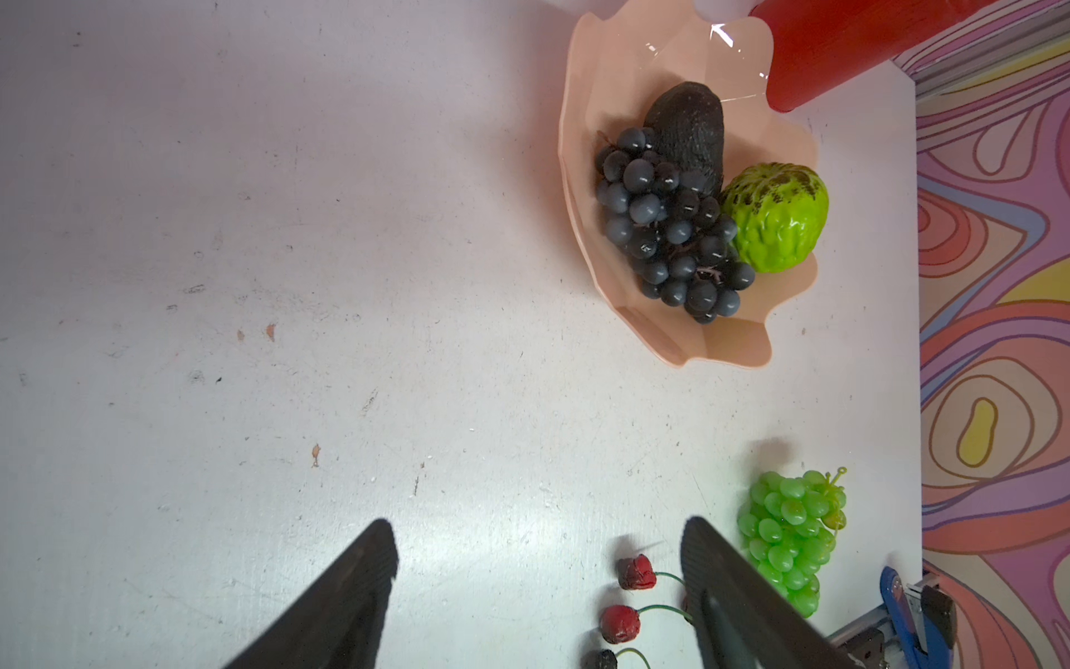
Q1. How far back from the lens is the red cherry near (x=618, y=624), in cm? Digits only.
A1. 26.5

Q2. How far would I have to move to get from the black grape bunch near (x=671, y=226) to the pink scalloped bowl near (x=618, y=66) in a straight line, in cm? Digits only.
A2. 10.8

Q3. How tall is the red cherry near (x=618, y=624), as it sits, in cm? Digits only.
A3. 2.1

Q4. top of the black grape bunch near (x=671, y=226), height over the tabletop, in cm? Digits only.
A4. 7.4

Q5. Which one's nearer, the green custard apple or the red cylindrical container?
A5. green custard apple

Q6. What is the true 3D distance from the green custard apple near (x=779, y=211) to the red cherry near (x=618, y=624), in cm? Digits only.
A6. 29.0

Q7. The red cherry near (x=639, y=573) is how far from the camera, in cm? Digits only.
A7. 27.1

